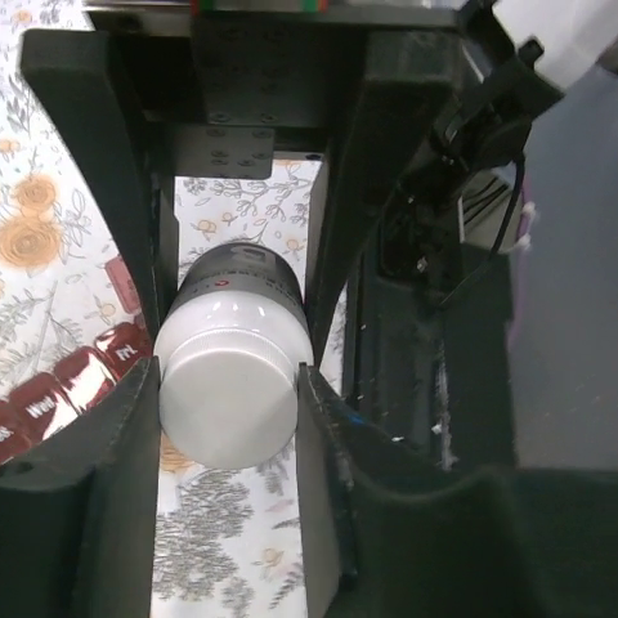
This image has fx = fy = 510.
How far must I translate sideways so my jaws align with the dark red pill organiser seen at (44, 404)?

0.110 meters left.

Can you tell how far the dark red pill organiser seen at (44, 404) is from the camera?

0.291 meters.

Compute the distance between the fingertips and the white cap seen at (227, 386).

0.015 meters.

